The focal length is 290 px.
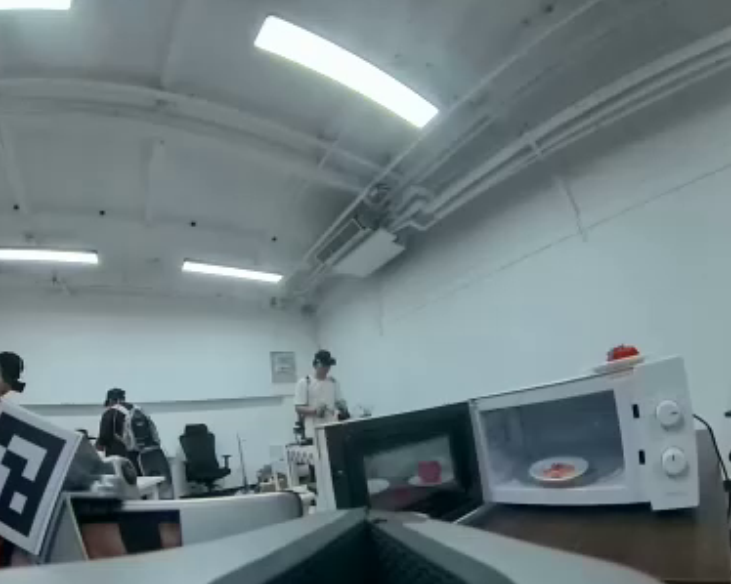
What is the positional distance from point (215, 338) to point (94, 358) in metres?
1.708

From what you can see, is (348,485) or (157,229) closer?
(348,485)

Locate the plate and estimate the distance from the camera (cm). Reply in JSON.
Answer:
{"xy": [563, 469], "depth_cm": 46.1}

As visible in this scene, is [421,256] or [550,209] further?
[421,256]

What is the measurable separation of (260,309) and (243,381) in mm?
1209

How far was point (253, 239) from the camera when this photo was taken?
3749 mm

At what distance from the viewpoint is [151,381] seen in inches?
130.25

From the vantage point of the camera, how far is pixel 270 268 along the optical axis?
3700 millimetres

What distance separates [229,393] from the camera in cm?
383.4

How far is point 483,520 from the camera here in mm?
450

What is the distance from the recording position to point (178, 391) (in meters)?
3.451

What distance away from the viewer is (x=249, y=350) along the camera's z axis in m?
4.271

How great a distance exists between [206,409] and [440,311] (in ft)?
10.976

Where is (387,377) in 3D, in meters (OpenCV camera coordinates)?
(0.286, 1.072, 3.590)

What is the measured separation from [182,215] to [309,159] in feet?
5.206

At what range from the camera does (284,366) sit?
4483 mm

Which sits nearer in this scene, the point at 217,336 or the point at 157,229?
the point at 157,229

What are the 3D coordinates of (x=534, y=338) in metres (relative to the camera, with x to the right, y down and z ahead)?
(1.453, 0.355, 2.320)
